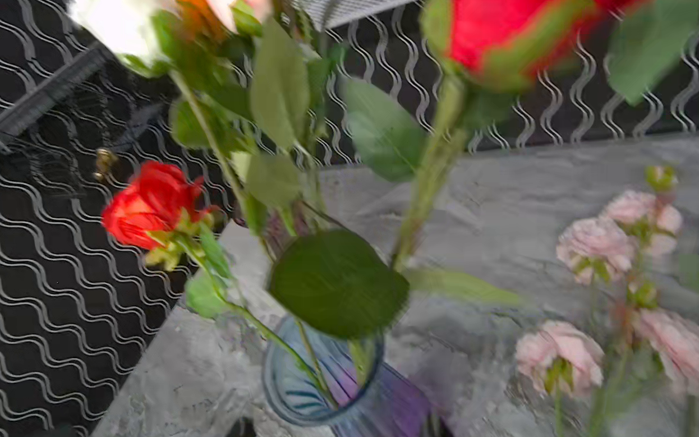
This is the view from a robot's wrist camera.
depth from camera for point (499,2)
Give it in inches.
3.7 inches, roughly.

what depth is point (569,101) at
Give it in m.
Point (569,101) sits about 0.600 metres away.

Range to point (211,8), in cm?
Maybe 22.6 centimetres.

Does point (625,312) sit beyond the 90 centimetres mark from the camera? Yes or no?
no

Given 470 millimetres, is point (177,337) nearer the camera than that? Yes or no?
no

